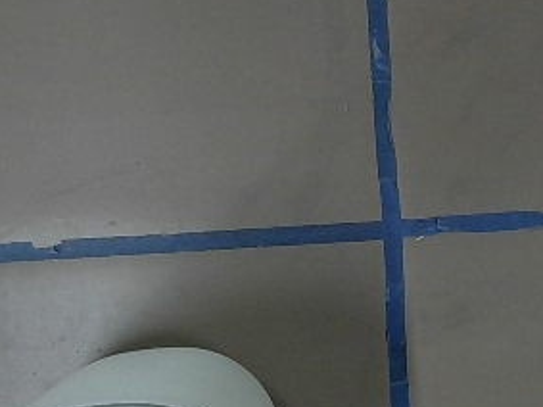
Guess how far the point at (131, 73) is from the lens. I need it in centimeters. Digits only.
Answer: 47.5
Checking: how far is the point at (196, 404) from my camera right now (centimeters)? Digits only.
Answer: 38.3
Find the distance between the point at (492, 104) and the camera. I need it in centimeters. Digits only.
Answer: 45.7
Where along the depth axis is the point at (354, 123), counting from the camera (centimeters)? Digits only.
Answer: 46.5
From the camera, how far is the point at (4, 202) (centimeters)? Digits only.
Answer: 48.8
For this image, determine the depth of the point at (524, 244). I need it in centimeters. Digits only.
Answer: 46.1
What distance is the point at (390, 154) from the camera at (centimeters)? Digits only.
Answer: 46.5
